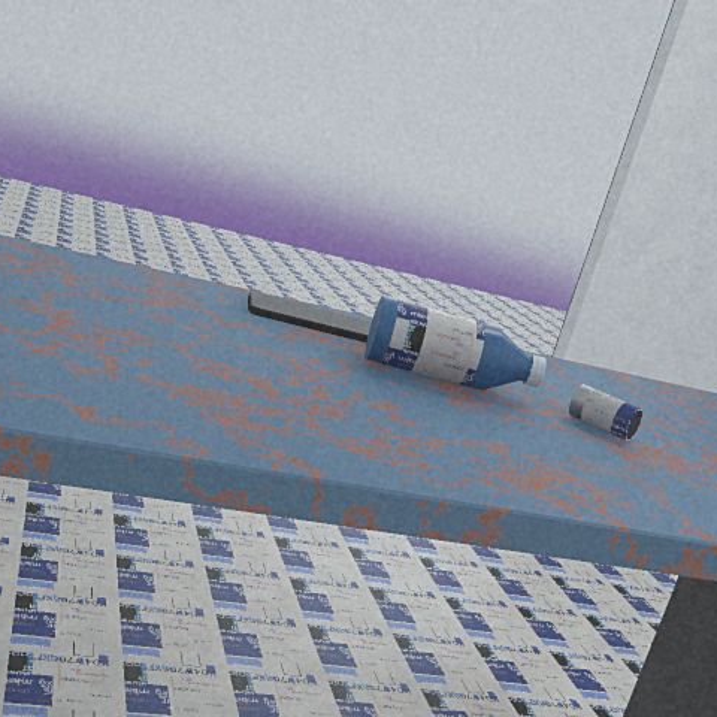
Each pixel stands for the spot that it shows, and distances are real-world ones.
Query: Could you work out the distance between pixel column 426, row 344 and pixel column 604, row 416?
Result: 7.1 inches.
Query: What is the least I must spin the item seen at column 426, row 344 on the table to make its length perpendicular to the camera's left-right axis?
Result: 84 degrees.
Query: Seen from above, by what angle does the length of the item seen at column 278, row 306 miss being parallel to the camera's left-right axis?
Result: 7 degrees.
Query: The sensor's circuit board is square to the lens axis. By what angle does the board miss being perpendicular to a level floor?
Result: 14 degrees.
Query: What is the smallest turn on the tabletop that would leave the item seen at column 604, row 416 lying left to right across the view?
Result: 38 degrees.
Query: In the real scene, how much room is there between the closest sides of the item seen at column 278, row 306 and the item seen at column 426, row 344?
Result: 1.5 inches.
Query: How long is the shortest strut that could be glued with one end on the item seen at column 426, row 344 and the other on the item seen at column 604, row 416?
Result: 1.3 inches.
